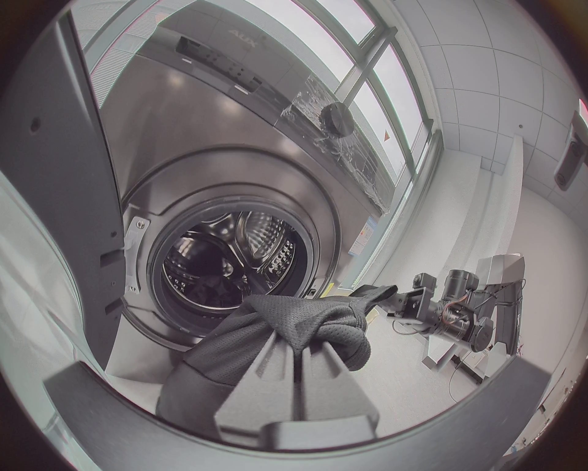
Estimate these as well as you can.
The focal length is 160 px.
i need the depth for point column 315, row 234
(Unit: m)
The depth is 0.319 m.
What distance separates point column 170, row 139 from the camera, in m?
About 0.134 m.
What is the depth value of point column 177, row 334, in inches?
Estimated at 10.0 in.
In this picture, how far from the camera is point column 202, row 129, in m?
Roughly 0.147 m.
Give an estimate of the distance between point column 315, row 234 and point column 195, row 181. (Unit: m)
Best guess: 0.232 m.
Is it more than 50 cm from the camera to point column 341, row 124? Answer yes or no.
No
